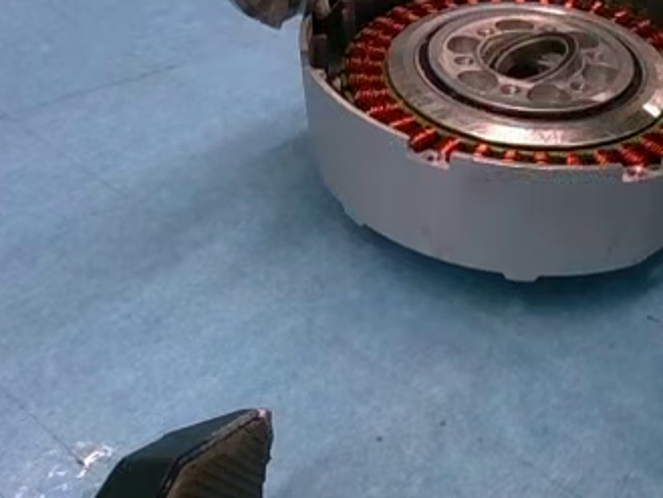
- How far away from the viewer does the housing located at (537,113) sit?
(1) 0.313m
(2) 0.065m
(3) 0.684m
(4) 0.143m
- (4) 0.143m
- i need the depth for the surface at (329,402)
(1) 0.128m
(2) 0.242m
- (1) 0.128m
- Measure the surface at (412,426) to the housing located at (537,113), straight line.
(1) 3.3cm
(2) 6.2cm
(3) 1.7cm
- (2) 6.2cm
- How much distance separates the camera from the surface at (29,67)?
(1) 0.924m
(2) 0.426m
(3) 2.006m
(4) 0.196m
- (4) 0.196m
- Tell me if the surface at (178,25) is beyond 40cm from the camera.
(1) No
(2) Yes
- (1) No
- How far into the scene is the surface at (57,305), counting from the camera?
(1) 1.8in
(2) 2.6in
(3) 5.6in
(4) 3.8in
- (3) 5.6in
